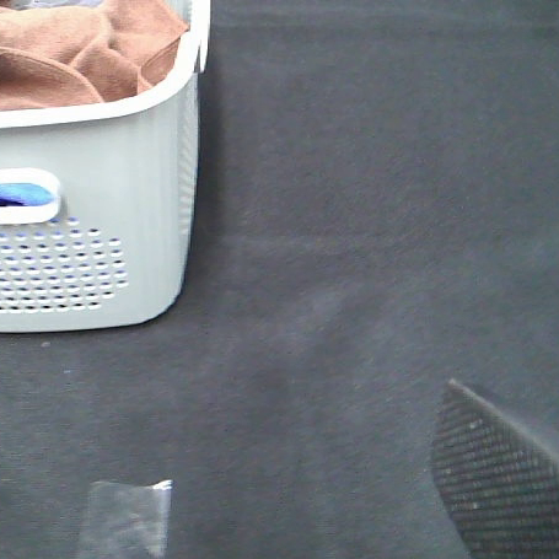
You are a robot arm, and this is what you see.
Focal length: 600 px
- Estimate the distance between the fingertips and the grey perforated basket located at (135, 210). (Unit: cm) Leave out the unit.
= 22.6
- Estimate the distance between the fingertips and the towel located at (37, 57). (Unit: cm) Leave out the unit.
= 37.8
